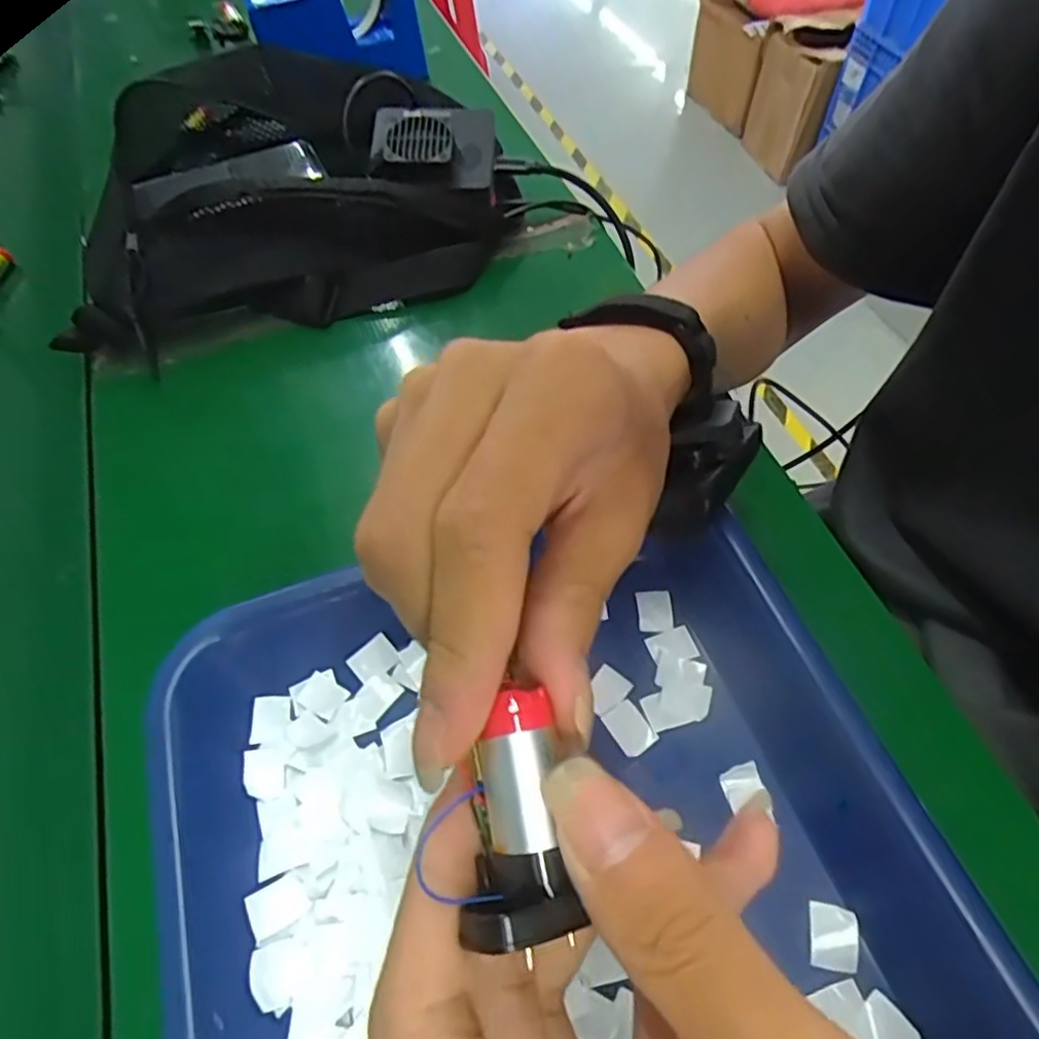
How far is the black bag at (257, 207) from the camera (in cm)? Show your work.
Edge pixels: (49, 345), (511, 224)
Physical size ~ 30.5 cm
Apparent size = sqrt((511 - 49)**2 + (345 - 224)**2) = 478 px
Focal length ~ 650 px
Distance = focal length * physical size / apparent size = 650 * 30.5 / 478 = 41.5 cm
